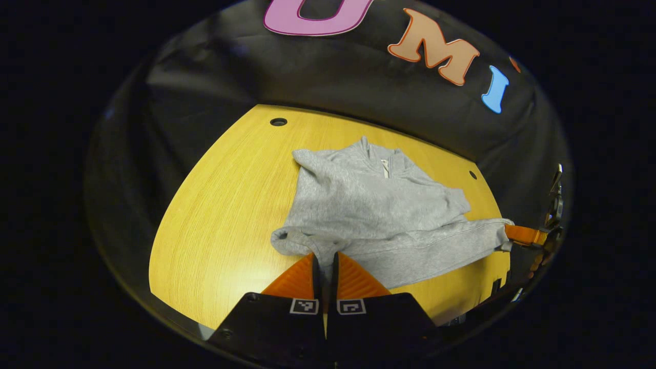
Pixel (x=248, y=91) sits 0.37 m from the camera.
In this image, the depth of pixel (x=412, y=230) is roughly 0.24 m.
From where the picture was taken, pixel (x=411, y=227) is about 0.25 m away.
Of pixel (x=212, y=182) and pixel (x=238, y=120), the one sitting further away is pixel (x=238, y=120).
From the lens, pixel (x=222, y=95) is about 0.35 m away.
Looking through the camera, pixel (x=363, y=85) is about 0.36 m away.
